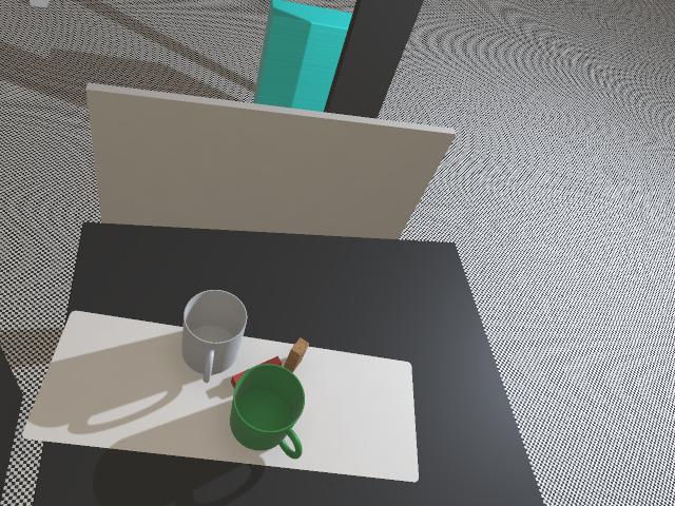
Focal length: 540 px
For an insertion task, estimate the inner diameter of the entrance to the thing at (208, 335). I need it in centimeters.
about 8.7 cm
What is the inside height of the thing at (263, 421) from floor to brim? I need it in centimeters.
about 8.0 cm
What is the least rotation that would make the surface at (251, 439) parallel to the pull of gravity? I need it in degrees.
about 3°
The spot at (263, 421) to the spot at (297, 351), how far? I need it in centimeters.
about 11.4 cm
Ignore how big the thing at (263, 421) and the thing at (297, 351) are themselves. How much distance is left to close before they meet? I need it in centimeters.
about 4.6 cm
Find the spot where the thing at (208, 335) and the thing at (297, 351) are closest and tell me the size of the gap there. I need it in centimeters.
about 7.6 cm
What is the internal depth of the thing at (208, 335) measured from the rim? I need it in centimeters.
about 10.2 cm
